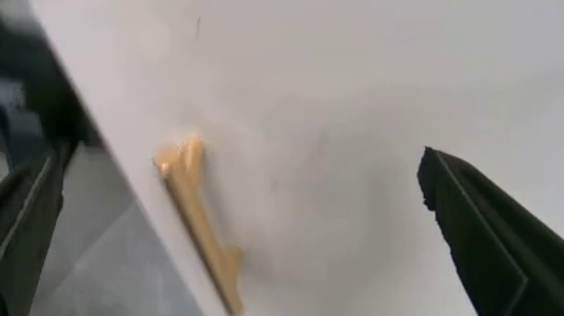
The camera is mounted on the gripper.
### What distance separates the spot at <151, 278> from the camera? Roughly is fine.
about 89 centimeters

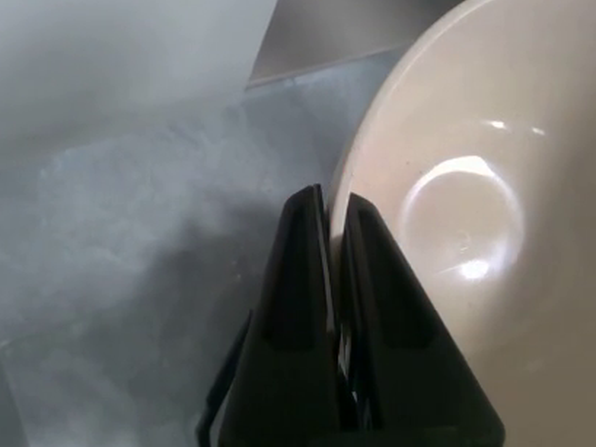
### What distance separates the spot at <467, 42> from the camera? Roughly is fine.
about 12 centimeters

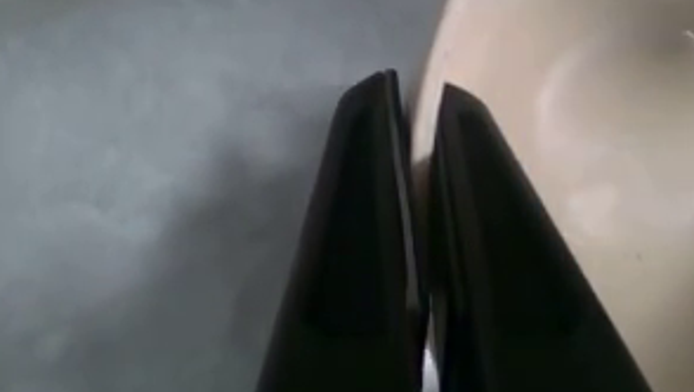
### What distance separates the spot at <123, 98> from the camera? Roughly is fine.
about 65 centimeters

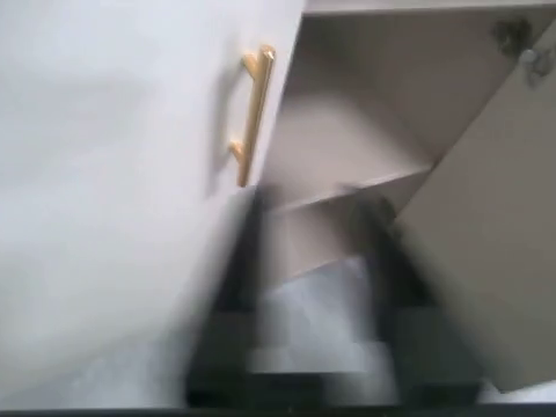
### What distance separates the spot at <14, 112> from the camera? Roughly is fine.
about 22 centimeters

